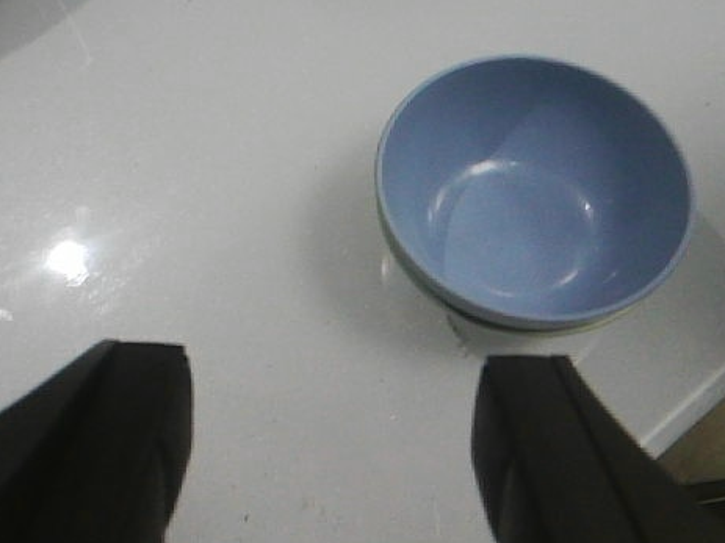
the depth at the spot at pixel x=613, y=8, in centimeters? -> Close to 43.9 centimeters.
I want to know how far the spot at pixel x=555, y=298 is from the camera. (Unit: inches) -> I'd estimate 14.0 inches.
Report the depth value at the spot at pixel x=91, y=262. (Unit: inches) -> It's about 15.9 inches away.
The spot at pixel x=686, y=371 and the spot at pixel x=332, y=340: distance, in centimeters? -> Just about 16.8 centimeters.
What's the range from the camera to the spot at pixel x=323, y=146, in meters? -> Roughly 0.420 meters.
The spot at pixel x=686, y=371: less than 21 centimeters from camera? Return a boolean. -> False
